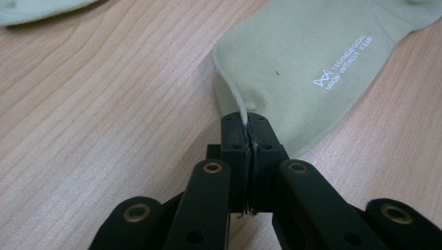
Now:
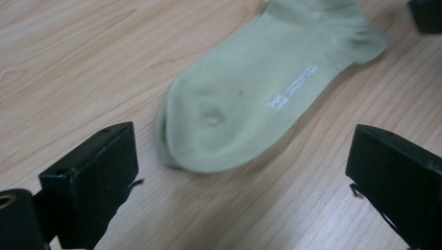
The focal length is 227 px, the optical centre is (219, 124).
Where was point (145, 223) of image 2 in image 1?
out of view
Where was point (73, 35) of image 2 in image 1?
out of view
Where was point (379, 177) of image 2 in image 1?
on the gripper
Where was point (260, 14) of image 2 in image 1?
out of view
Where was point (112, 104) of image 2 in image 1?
out of view
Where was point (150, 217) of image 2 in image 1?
out of view
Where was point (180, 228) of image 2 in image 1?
out of view
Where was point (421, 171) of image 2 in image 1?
on the gripper
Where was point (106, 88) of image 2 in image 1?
out of view
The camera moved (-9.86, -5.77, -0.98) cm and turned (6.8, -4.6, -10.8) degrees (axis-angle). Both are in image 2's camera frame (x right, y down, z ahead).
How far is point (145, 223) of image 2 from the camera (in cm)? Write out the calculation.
Same point in image 1: out of view, so can't triangulate
Depth ≈ 12.3 cm
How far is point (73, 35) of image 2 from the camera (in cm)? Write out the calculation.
Same point in image 1: out of view, so can't triangulate
Depth ≈ 17.4 cm
